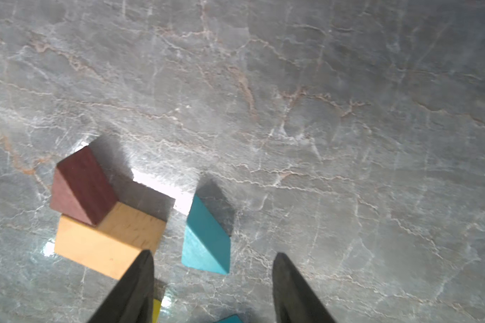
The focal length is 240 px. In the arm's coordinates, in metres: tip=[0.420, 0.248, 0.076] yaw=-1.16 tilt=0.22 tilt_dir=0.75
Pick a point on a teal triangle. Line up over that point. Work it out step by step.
Teal triangle: pixel (206, 249)
Going straight down, the gripper lands at: (218, 186)
Offset right in the picture: about -0.006 m
Offset up in the picture: about -0.023 m
Picture right, in the arm's axes = (cos(yaw), sin(yaw)) = (cos(-1.16), sin(-1.16)) = (0.399, -0.917)
Picture up, in the arm's axes = (-sin(yaw), cos(yaw)) = (0.917, 0.399)
Move = offset right * picture right + offset up * picture up = -0.006 * (0.399, -0.917) + (-0.023) * (0.917, 0.399) = (-0.023, -0.004) m
Goal = tip + move = (0.420, 0.248) + (-0.023, -0.004) = (0.397, 0.244) m
Length of the move = sqrt((-0.023)^2 + (-0.004)^2) = 0.023 m
Lined up before the move (within 0.02 m)? 0.023 >= 0.02, so no
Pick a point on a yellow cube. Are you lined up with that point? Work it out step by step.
Yellow cube: pixel (105, 248)
Going straight down, the gripper lands at: (218, 186)
Offset right in the picture: about -0.068 m
Offset up in the picture: about -0.028 m
Picture right, in the arm's axes = (cos(yaw), sin(yaw)) = (cos(-1.16), sin(-1.16)) = (0.399, -0.917)
Picture up, in the arm's axes = (-sin(yaw), cos(yaw)) = (0.917, 0.399)
Move = offset right * picture right + offset up * picture up = -0.068 * (0.399, -0.917) + (-0.028) * (0.917, 0.399) = (-0.053, 0.051) m
Goal = tip + move = (0.420, 0.248) + (-0.053, 0.051) = (0.367, 0.299) m
Length of the move = sqrt((-0.053)^2 + 0.051^2) = 0.074 m
Lined up (within 0.02 m)? 0.074 >= 0.02, so no
